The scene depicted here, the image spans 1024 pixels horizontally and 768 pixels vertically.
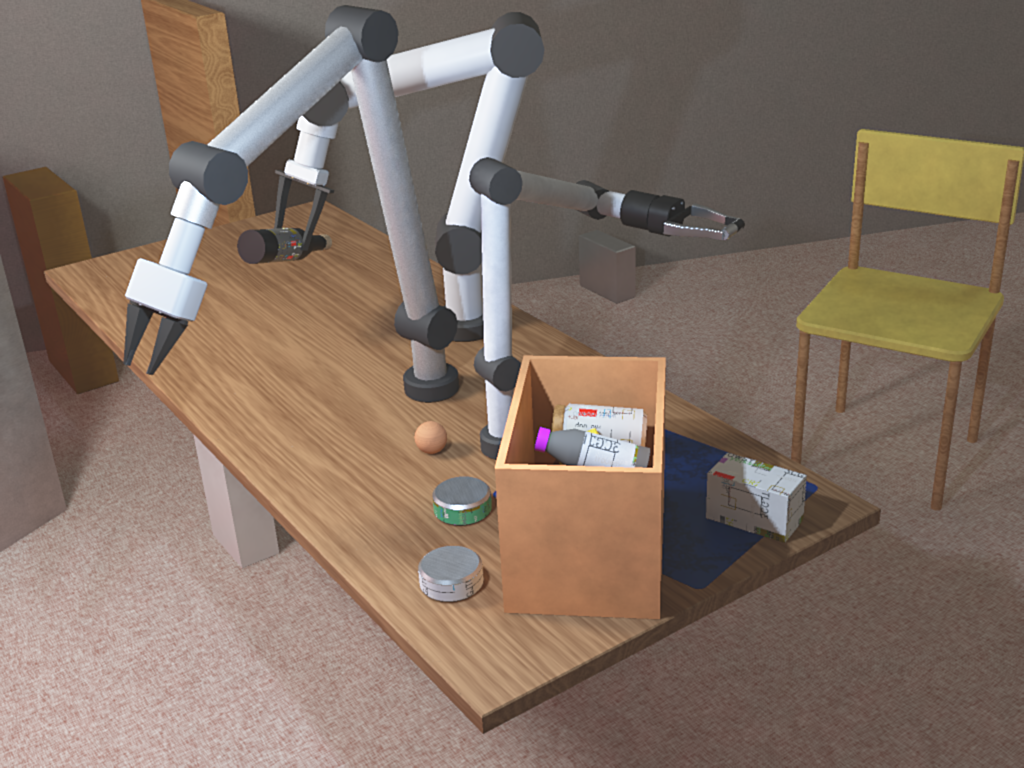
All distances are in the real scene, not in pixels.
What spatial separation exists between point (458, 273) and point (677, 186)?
2.50 meters

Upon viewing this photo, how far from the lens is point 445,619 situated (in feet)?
5.22

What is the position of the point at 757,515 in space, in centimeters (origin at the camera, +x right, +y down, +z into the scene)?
(33.9, 18.2, 170.6)

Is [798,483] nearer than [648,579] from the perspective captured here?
No

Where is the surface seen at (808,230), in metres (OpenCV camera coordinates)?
(1.153, -0.597, 4.803)

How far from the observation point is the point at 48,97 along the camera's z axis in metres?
3.93

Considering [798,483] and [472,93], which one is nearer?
[798,483]

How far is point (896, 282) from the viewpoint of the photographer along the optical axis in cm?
334.7

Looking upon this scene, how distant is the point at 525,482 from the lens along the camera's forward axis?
1496mm

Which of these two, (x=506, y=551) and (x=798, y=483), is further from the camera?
(x=798, y=483)

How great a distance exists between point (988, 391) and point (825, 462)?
67.5 cm

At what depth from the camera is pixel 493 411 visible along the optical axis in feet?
6.24

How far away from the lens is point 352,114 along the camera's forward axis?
4.18m

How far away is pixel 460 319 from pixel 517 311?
0.501 ft

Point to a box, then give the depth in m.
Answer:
(755, 497), 1.695 m

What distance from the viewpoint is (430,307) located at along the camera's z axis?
2037 mm

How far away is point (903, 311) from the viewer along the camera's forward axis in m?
3.19

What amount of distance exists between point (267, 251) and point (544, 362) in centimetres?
65.4
